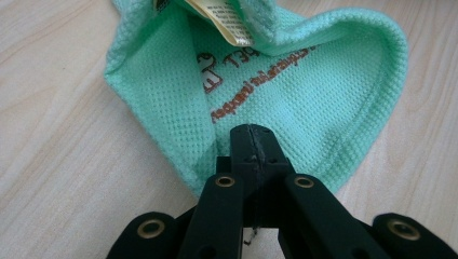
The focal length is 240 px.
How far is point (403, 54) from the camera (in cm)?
11.4
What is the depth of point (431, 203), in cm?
11.9
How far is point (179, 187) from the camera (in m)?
0.10
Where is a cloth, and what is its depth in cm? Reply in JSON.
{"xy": [310, 83], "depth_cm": 11.5}
